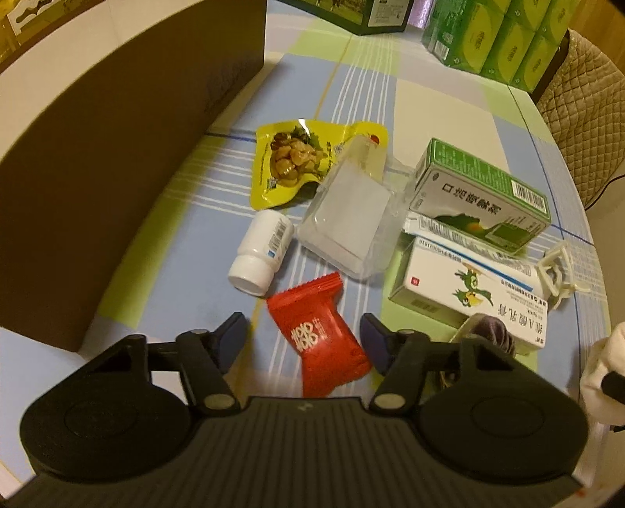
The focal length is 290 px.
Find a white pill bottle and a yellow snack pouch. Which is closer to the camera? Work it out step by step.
White pill bottle: at (263, 252), depth ≈ 16.2 cm
Yellow snack pouch: at (291, 162), depth ≈ 20.7 cm
Depths: 16.2 < 20.7
Closer: white pill bottle
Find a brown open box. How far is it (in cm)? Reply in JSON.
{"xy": [117, 156], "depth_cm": 13.6}
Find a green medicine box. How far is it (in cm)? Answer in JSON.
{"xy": [481, 195], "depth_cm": 17.6}
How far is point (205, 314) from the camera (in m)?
0.17
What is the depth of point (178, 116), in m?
0.18
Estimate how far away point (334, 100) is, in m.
0.27
